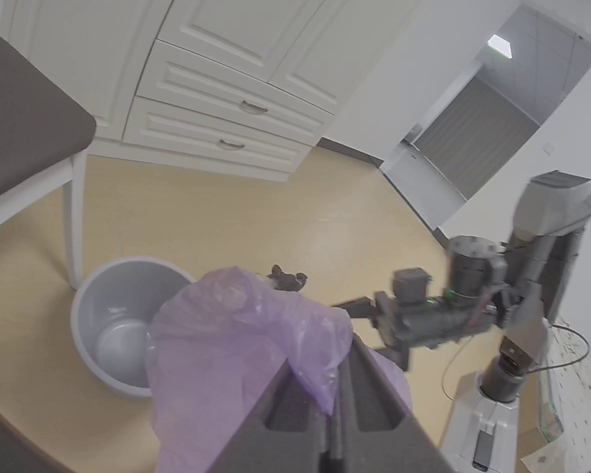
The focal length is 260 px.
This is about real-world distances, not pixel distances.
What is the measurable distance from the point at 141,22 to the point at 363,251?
1323 millimetres

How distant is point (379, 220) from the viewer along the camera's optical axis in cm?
175.0

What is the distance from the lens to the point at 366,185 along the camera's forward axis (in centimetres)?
208.0

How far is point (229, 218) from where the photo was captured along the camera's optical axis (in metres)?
0.966

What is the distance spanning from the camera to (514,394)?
360 millimetres

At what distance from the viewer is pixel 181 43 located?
1.902 ft

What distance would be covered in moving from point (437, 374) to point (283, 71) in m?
1.398

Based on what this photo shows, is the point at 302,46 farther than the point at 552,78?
No

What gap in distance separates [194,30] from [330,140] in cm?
160.7

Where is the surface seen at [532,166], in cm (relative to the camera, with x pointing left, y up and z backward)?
(-191.5, 51.1, -153.2)

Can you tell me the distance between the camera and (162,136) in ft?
2.685

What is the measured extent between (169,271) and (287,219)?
0.743m

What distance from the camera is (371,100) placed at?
1827mm

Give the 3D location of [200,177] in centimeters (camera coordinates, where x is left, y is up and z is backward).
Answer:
(38.9, 22.9, -101.0)

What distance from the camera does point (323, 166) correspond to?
1.811 metres

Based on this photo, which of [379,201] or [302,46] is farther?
[379,201]

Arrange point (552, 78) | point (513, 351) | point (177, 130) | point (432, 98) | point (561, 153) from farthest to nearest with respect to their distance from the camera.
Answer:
1. point (552, 78)
2. point (432, 98)
3. point (561, 153)
4. point (177, 130)
5. point (513, 351)

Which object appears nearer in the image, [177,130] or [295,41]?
[295,41]

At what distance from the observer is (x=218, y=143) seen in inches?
37.61

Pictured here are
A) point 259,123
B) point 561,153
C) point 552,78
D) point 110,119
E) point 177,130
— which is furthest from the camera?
point 552,78

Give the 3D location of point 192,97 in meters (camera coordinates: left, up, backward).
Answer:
(0.342, 0.432, -0.739)

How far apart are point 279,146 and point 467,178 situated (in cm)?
569.1

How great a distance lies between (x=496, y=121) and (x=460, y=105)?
98.7 cm
